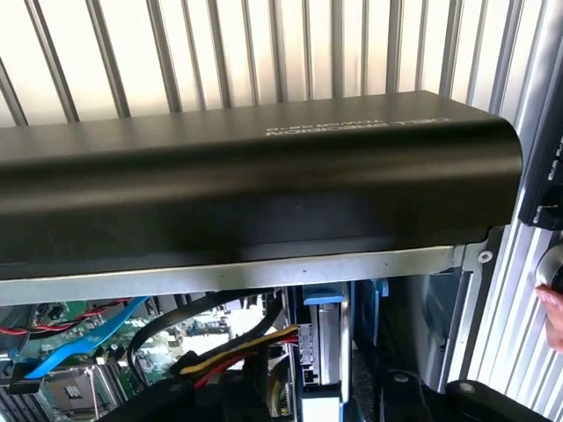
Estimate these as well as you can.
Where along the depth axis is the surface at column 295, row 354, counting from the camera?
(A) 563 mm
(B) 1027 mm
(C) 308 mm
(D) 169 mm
D
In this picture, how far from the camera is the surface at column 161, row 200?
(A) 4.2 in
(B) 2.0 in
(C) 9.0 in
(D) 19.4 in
A
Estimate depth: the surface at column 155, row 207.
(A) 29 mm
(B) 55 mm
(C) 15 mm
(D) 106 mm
D
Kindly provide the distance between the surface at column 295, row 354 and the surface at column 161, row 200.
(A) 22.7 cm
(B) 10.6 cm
B
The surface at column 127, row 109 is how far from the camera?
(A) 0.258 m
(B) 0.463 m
A
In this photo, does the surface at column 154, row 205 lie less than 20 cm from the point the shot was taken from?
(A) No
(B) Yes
B
